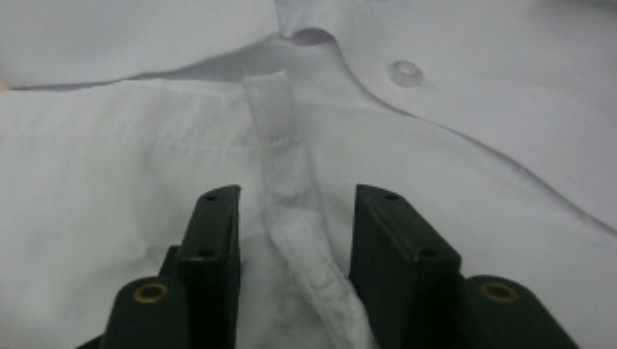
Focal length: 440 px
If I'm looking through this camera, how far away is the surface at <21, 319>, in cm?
9

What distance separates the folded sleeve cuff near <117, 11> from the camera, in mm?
148

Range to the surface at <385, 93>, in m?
0.12

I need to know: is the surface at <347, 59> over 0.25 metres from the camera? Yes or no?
no

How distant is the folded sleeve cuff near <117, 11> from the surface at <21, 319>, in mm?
107

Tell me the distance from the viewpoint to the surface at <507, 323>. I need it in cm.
6

